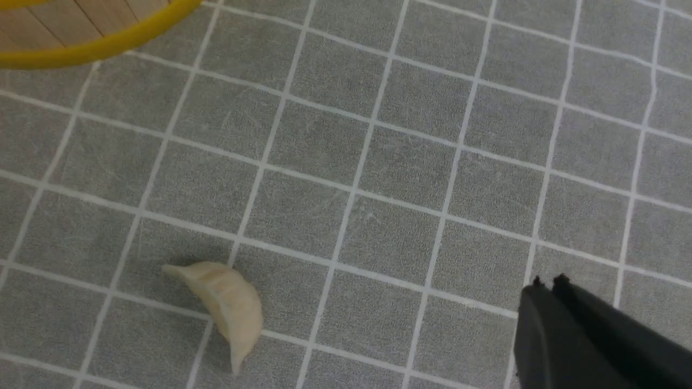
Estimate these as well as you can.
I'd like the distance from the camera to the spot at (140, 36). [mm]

253

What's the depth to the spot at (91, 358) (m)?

0.22

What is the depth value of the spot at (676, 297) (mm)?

254

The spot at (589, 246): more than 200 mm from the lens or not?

Yes.

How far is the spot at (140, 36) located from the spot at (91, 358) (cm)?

16

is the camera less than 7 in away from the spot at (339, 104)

No.

